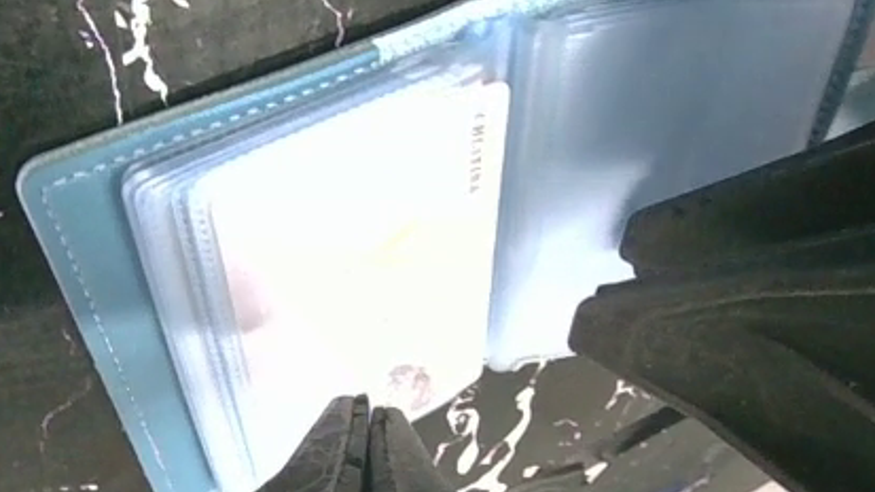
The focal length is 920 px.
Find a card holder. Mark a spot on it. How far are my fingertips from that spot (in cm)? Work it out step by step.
Where the fingertips would meet: pixel (365, 419), depth: about 14.9 cm
Card holder: pixel (337, 232), depth: about 15.7 cm
Forward = object depth - fingertip depth = 15.7 - 14.9 = 0.8 cm
Right of the fingertips: about -0.5 cm
Down from the fingertips: about -3.1 cm
Total distance = sqrt(forward^2 + right^2 + down^2) = sqrt(0.8^2 + (-0.5)^2 + (-3.1)^2) = 3.2 cm
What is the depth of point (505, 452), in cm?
28.8
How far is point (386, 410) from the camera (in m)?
0.147
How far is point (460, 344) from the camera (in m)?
0.201
